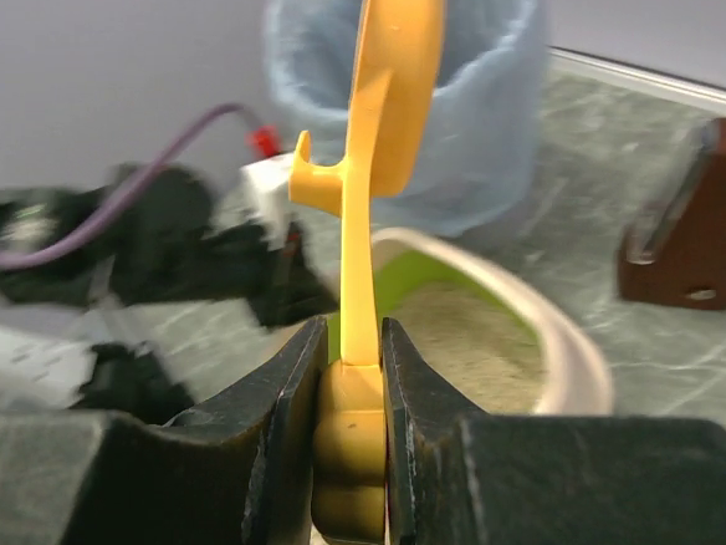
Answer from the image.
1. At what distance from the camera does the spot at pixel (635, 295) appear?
0.50 m
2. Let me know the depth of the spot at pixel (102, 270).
0.34 m
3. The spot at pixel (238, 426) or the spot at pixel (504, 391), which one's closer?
the spot at pixel (238, 426)
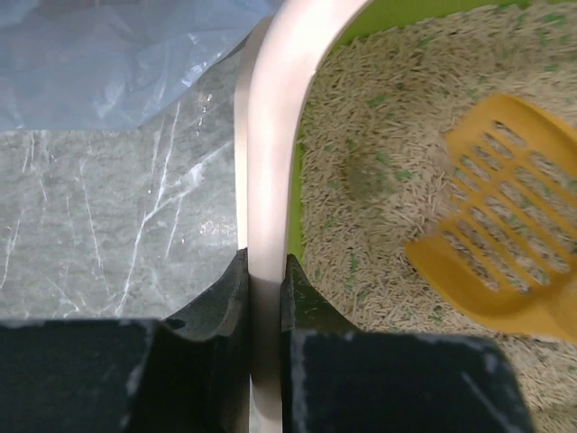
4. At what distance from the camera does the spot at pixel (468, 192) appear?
0.22 m
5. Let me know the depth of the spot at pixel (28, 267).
0.35 m
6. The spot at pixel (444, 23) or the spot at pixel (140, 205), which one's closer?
the spot at pixel (444, 23)
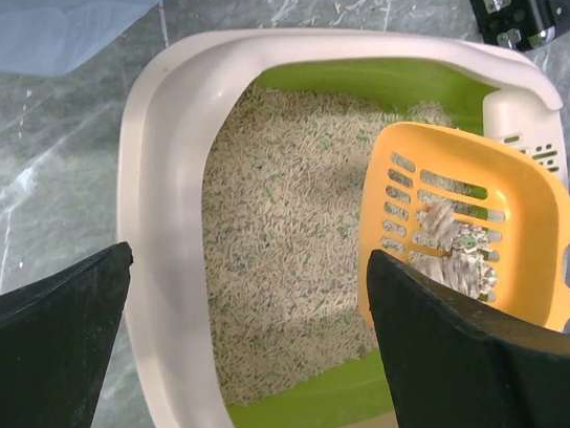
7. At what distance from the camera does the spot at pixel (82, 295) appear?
0.11 m
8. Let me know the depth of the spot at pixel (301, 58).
0.20 m
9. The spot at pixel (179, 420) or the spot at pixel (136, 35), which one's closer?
the spot at pixel (179, 420)
